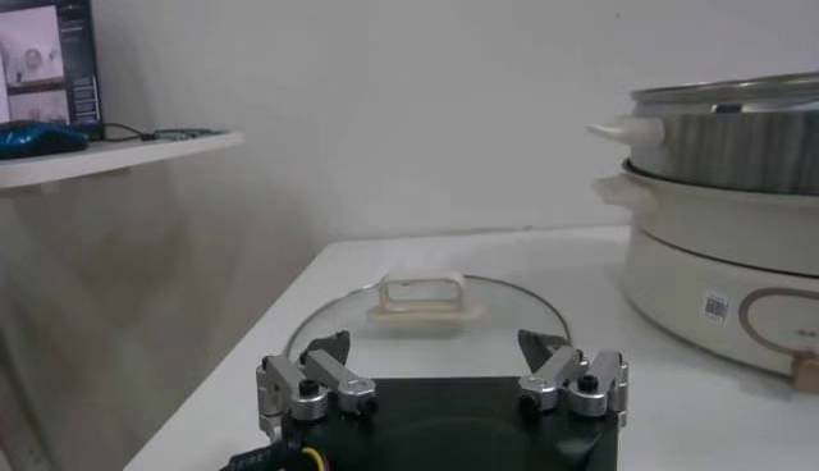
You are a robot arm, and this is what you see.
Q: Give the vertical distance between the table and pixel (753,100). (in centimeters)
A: 21.1cm
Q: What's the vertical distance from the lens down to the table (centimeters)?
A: 23.4cm
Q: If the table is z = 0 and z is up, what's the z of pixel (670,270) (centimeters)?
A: 6.8cm
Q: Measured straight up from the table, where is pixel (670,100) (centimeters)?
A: 21.3cm
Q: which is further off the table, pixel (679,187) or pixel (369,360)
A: pixel (679,187)
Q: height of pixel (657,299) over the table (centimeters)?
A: 3.5cm
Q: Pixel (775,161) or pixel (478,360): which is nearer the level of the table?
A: pixel (478,360)
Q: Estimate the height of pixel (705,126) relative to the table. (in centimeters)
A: 19.4cm
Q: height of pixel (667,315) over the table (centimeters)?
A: 2.4cm
